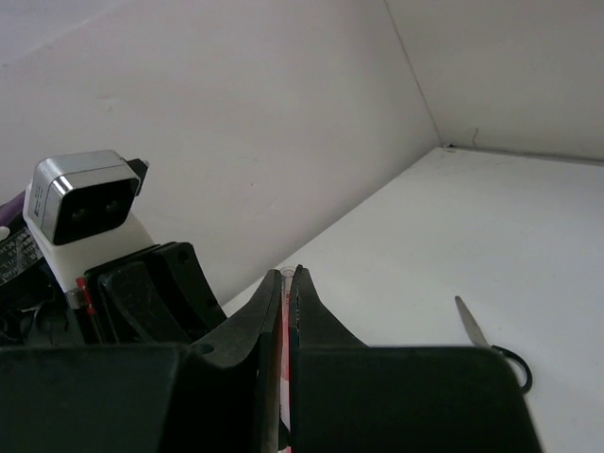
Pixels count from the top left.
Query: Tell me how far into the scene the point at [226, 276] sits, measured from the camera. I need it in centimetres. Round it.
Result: about 80 centimetres
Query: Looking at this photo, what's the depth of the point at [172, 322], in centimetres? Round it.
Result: about 20 centimetres
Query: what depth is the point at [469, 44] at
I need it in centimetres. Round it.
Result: about 68 centimetres
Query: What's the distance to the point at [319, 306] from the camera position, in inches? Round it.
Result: about 4 inches
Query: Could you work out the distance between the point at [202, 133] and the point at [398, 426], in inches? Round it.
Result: about 29 inches
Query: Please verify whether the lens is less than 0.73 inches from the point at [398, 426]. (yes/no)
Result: no
